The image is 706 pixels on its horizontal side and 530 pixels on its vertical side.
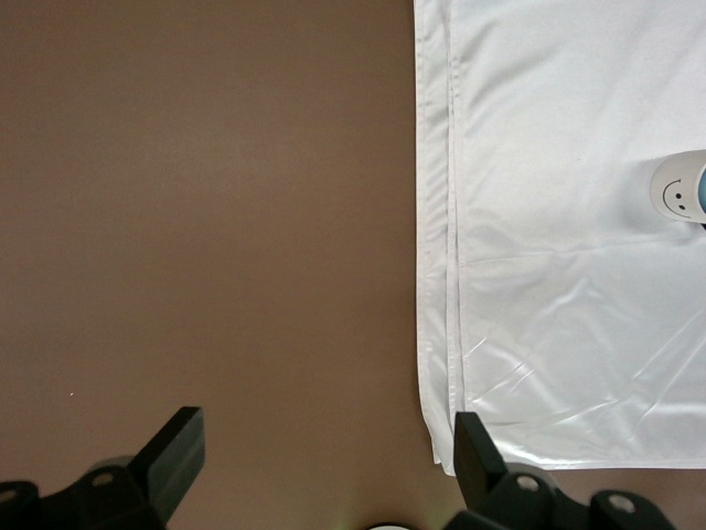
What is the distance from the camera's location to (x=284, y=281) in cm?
59.4

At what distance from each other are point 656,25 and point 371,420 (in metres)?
0.64

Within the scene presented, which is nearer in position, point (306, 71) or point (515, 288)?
point (306, 71)

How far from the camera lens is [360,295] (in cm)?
59.7

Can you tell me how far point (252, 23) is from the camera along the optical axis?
0.53 meters

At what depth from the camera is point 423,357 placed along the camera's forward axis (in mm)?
612

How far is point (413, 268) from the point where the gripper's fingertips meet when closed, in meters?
0.44

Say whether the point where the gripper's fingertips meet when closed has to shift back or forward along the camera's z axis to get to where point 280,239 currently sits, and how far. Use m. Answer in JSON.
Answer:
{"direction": "forward", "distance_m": 0.419}

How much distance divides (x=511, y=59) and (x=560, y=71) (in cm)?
6.5

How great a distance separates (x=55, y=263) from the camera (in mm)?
595

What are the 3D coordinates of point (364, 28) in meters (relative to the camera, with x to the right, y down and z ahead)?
(0.010, -0.301, 0.529)

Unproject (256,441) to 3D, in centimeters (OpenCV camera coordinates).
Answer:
(-15.1, 25.9, 64.5)

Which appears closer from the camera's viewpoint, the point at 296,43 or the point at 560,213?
the point at 296,43

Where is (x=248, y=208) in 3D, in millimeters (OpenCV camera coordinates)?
(-145, -83, 575)

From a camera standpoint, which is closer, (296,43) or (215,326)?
(296,43)

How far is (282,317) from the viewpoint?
0.60 meters

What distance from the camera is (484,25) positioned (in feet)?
1.72

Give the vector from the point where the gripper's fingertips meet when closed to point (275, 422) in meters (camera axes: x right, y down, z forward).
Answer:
(-0.111, 0.166, 0.473)

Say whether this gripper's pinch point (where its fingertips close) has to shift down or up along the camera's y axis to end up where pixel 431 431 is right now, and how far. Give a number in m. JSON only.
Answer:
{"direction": "down", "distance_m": 0.175}

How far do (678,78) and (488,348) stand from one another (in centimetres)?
42.0

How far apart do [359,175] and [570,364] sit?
1.323ft

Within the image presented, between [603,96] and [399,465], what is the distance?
58.4 centimetres

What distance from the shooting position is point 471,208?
56.9 centimetres

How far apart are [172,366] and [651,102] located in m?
0.74

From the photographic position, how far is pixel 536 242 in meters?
0.58
